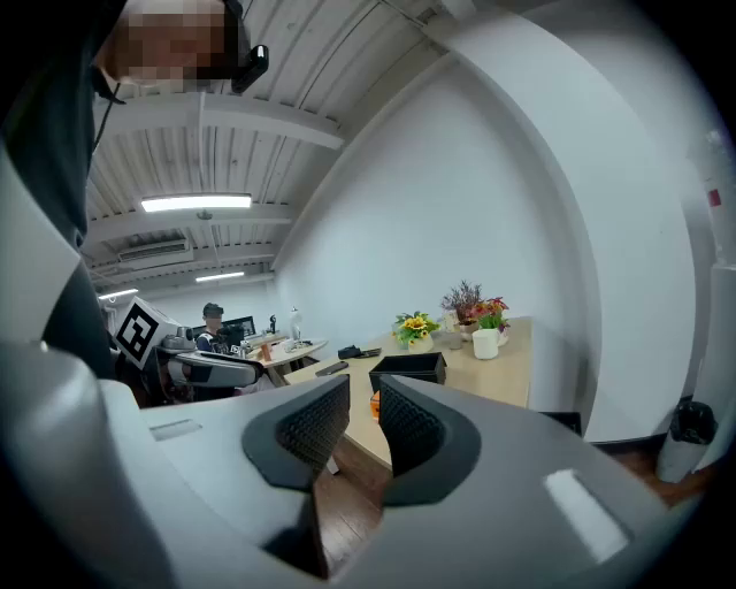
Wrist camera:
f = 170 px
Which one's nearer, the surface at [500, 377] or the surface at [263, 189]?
the surface at [500, 377]

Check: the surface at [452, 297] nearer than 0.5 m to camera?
no

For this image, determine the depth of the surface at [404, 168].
about 1.22 m

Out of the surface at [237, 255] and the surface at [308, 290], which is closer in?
the surface at [308, 290]

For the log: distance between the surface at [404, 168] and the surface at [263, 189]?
about 2.17 m

